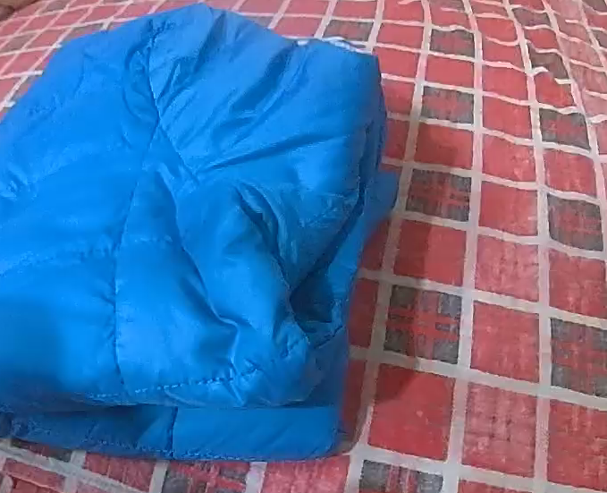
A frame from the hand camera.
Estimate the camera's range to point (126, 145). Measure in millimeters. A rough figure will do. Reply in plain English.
Depth: 254 millimetres.
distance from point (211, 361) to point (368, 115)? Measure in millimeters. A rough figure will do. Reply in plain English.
My estimate is 139 millimetres.
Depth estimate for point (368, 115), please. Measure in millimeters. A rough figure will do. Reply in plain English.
Depth: 255 millimetres.
